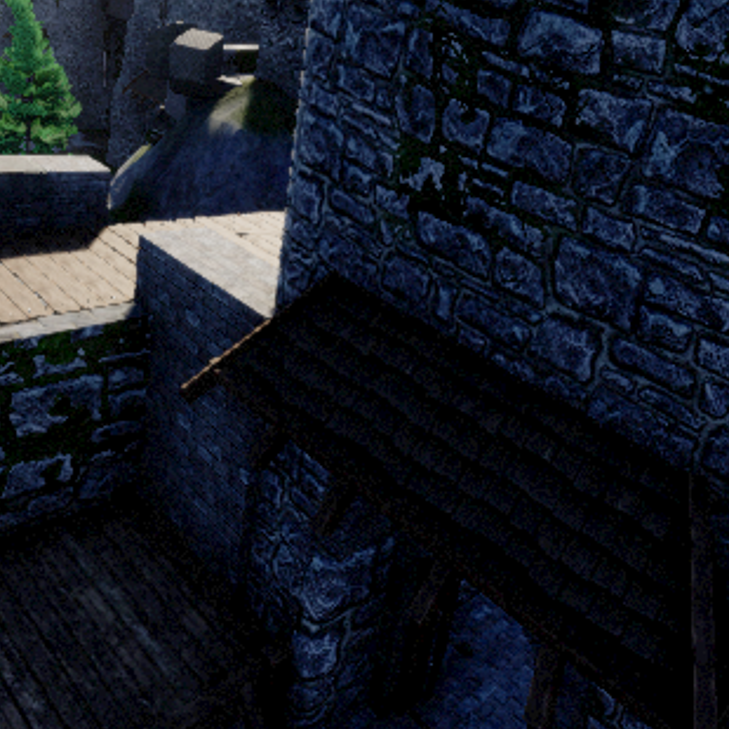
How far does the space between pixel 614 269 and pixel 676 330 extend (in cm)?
66

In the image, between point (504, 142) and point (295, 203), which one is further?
point (295, 203)

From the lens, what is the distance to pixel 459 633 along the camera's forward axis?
454 inches

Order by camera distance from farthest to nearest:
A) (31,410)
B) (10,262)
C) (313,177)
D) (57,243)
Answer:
(57,243)
(10,262)
(31,410)
(313,177)

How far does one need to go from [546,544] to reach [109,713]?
554 cm

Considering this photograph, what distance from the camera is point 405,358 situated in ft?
23.6

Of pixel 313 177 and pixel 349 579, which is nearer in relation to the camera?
pixel 313 177

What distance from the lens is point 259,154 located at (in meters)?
24.6

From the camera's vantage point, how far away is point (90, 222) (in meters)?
13.6

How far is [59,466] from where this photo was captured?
11.3 meters

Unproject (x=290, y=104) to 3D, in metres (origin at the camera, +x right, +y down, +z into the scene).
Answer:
(-2.46, -9.03, 25.78)

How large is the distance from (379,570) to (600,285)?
16.9 feet

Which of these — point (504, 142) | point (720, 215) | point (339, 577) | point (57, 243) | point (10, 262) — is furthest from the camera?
point (57, 243)

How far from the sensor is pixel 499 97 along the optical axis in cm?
590

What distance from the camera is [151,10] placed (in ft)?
154

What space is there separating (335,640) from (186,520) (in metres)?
2.96

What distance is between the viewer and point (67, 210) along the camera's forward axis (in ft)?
43.6

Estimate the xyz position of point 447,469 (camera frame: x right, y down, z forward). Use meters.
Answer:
(0.76, 0.85, 6.62)

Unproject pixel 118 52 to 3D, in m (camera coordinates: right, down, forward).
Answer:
(-18.07, -23.74, 58.08)

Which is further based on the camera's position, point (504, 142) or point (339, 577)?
point (339, 577)

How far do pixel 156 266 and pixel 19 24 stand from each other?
23.7 metres

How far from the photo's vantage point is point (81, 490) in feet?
38.3

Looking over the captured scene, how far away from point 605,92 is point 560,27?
0.66m
